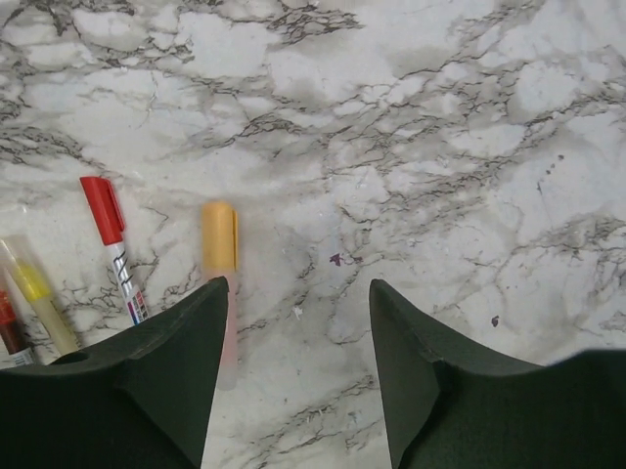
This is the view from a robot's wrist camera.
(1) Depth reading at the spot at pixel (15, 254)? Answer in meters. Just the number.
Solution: 0.220
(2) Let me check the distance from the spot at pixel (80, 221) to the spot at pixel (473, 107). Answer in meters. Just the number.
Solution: 0.296
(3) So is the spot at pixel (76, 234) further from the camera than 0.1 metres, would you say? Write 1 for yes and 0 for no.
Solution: 1
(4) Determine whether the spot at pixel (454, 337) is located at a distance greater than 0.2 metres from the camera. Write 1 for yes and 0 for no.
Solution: 0
